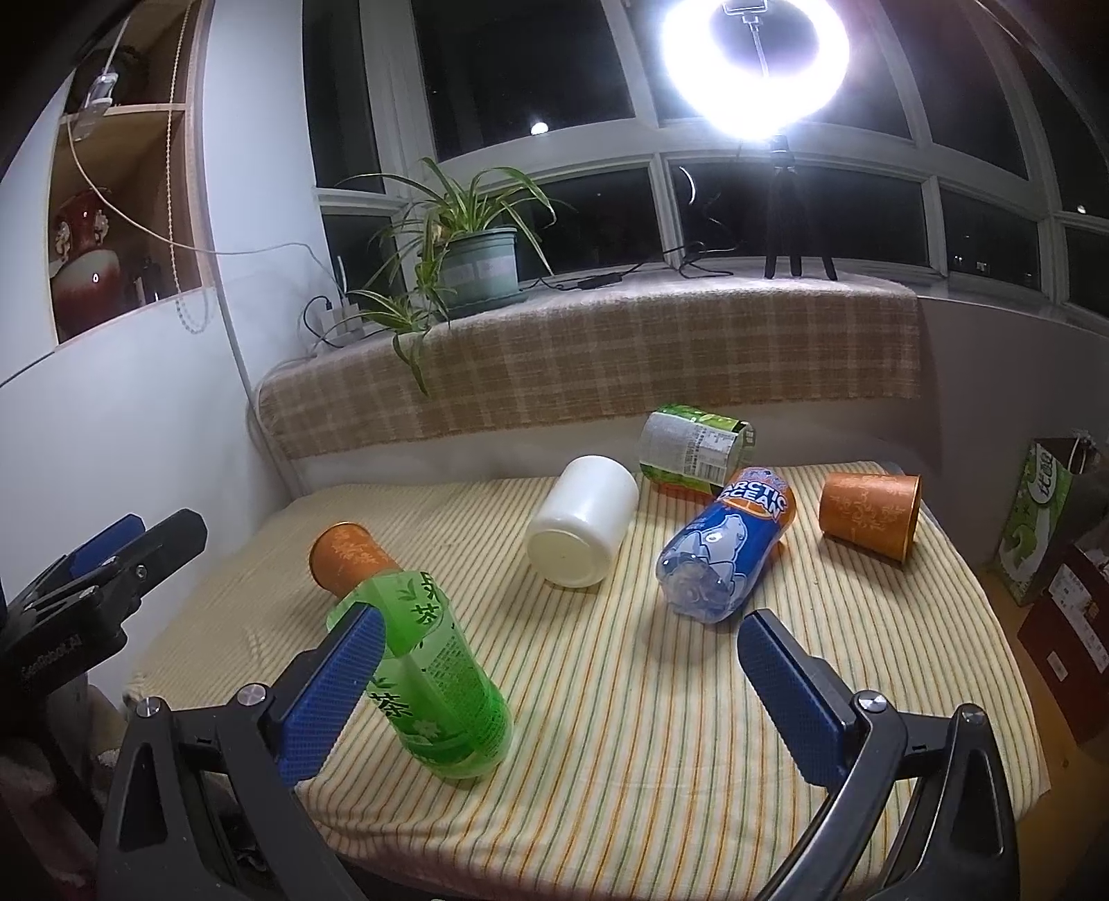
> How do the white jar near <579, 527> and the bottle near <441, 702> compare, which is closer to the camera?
the bottle
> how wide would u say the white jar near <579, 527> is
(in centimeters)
6.8 cm
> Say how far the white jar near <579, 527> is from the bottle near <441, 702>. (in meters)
0.165 m
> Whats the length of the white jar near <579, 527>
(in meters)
0.114 m
